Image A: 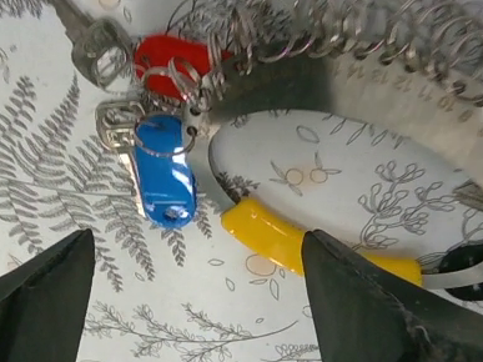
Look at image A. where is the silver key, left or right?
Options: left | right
left

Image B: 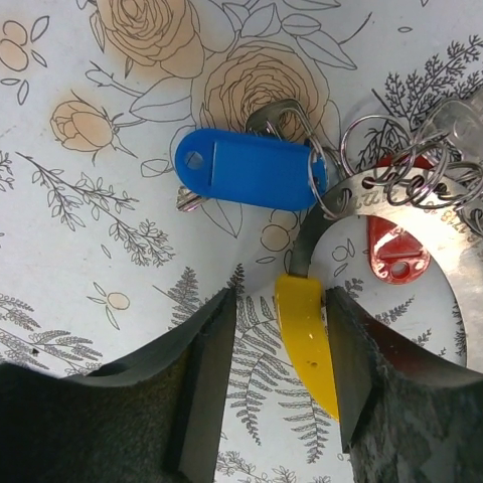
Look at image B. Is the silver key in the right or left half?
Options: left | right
right

